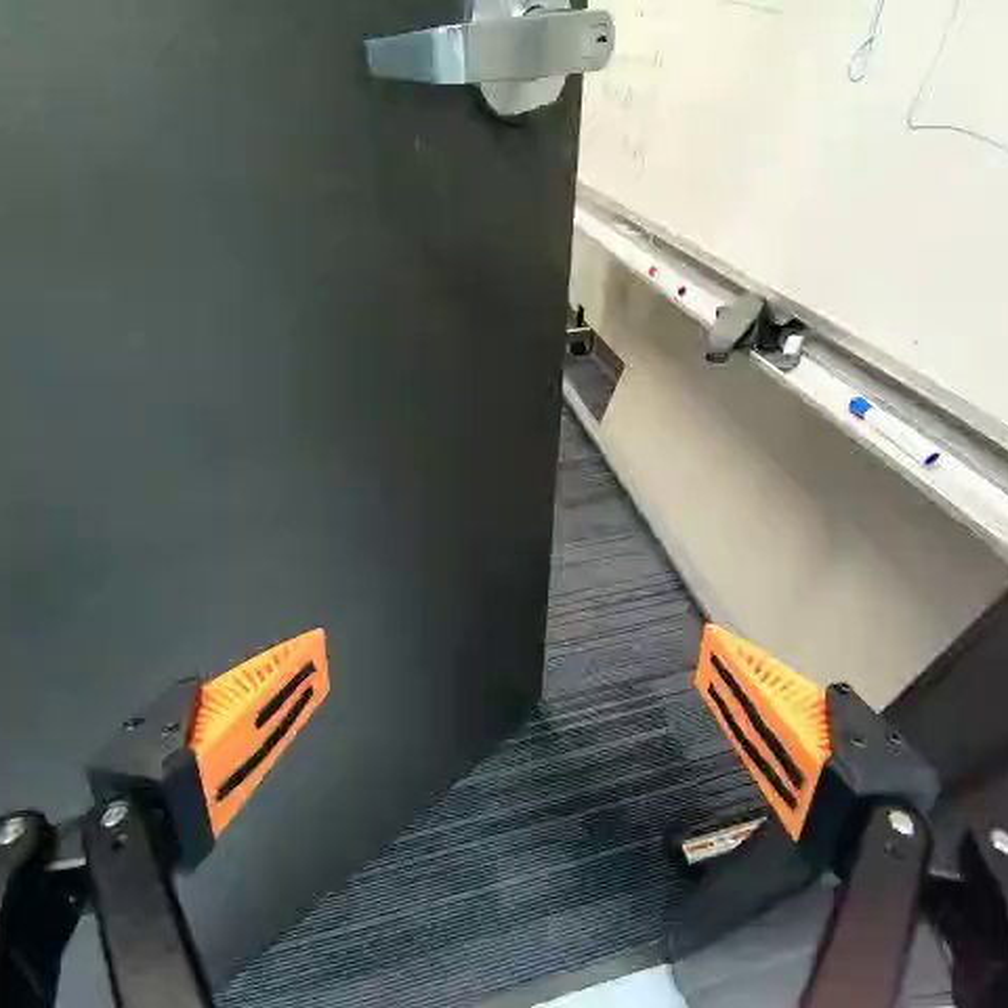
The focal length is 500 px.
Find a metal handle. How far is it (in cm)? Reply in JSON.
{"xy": [515, 51], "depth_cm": 25.5}
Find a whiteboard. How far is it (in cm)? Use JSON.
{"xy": [927, 169], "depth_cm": 49.7}
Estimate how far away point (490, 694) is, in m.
0.834
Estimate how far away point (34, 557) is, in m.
0.286
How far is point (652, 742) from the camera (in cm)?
97.7
